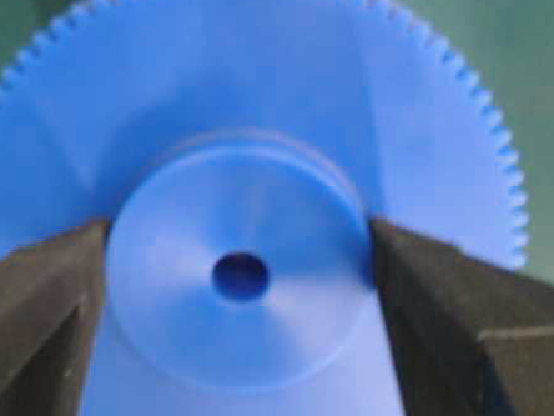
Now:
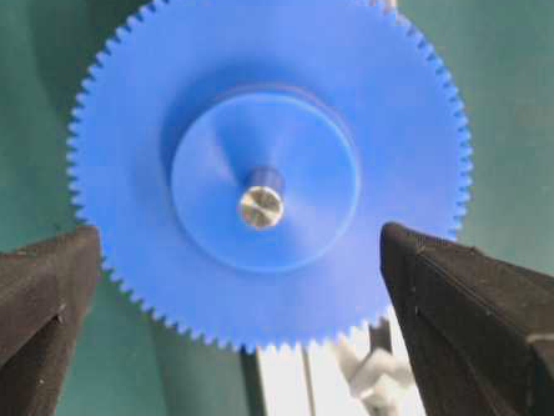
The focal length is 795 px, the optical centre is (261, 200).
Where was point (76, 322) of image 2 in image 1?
on the gripper
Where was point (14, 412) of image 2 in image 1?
on the gripper
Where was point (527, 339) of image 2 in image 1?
on the gripper
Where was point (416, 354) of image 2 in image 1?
on the gripper
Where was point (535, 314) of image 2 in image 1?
on the gripper
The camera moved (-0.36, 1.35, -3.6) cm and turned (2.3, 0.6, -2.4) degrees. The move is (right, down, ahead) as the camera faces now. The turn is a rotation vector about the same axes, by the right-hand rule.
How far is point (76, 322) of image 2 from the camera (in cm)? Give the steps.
Match in image 1: it moves with the camera, so can't triangulate
Estimated depth ≈ 15.5 cm
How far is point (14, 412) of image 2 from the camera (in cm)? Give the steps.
Match in image 1: it moves with the camera, so can't triangulate
Estimated depth ≈ 13.1 cm
